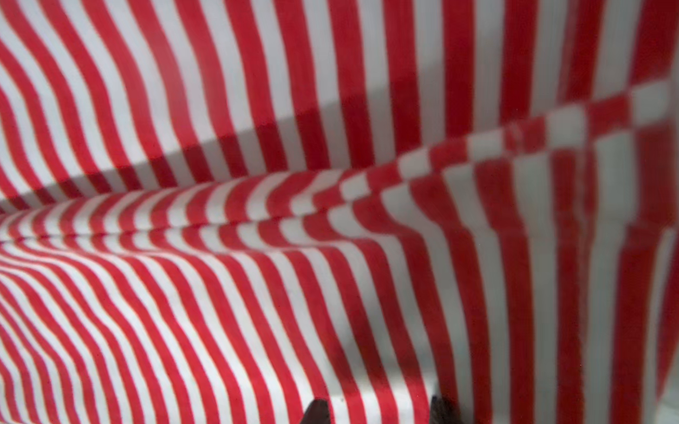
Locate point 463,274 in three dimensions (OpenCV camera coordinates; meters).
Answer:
(0.029, 0.013, 0.081)

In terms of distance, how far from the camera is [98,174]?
0.101 metres

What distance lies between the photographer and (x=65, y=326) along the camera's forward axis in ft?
0.442

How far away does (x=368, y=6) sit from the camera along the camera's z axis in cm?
6.6

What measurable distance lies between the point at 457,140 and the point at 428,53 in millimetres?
16

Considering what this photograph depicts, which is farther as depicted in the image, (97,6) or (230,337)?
(230,337)

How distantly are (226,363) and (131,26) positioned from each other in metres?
0.089

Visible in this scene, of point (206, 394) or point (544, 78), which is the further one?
point (206, 394)

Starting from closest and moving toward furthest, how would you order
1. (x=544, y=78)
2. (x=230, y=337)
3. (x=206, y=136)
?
(x=544, y=78), (x=206, y=136), (x=230, y=337)

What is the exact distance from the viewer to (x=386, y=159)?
76 mm

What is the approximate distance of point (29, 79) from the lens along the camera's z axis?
95mm

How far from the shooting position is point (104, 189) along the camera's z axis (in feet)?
0.338

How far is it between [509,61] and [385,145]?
27 mm

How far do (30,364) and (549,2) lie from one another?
0.657 ft

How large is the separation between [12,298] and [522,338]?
16.0cm

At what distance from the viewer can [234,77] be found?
0.080 metres

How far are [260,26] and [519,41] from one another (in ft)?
0.160

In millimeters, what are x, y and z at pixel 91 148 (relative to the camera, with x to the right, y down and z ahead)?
(-62, -15, 99)

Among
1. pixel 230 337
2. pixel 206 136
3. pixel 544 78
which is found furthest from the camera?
pixel 230 337

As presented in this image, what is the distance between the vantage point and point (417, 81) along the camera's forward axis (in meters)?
0.069

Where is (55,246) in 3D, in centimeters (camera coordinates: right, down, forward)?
(-7.8, 0.9, 10.9)

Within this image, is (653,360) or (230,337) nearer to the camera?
(653,360)

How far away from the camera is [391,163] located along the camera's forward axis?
7.5 centimetres
